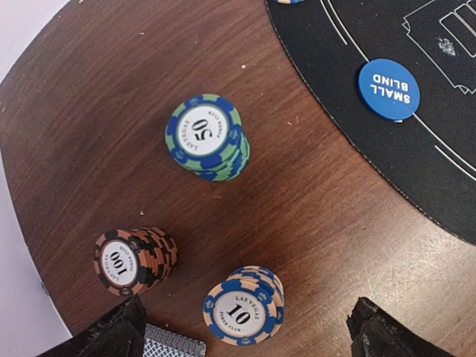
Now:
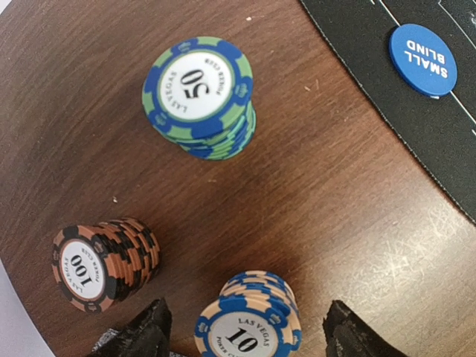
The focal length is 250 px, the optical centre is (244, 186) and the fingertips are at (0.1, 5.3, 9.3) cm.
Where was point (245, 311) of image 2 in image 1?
[240, 290]
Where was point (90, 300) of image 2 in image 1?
[124, 286]
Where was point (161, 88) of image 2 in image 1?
[179, 132]
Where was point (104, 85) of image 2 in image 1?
[130, 121]
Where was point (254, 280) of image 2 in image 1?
[249, 270]
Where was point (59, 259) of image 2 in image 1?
[100, 256]
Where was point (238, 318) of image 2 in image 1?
[235, 296]
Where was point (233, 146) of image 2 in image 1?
[232, 171]
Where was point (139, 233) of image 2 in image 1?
[162, 237]
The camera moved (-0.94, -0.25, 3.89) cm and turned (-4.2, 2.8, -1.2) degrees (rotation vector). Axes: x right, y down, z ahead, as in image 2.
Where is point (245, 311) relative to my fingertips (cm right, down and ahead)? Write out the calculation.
Same point in image 1: (240, 290)
Lens distortion: large, but it mostly cancels out here
With the camera's turn undone = (240, 290) rotated by (4.2, -2.8, 1.2) degrees = (226, 269)
Shift in y = 269 - 311 = -42 px
Pixels from centre = 269 - 186 = 83 px
Depth = (focal length × move down - pixels from centre × move ahead) / shift = (250 × (-0.25) - 83 × 3.89) / (-42) = (-62.5 - 322.87) / (-42) = -385.37 / (-42) = 9.2 cm
Right of the camera ≈ 0.0 cm
Down from the camera ≈ 5.0 cm
Offset = (right, down, depth) - fingertips = (0.0, 5.0, 9.2) - (0.1, 5.3, 9.3) = (-0.1, -0.3, -0.1) cm
If I closed now, would that point be between the fingertips? yes
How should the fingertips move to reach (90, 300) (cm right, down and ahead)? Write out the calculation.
Same point in image 1: (124, 286)
Lens distortion: too large to triangulate
Depth ≈ 8.7 cm
Right of the camera ≈ -6.7 cm
Down from the camera ≈ 5.0 cm
Offset = (right, down, depth) - fingertips = (-6.7, 5.0, 8.7) - (0.1, 5.3, 9.3) = (-6.8, -0.3, -0.6) cm
If I closed now, would that point be between the fingertips? no
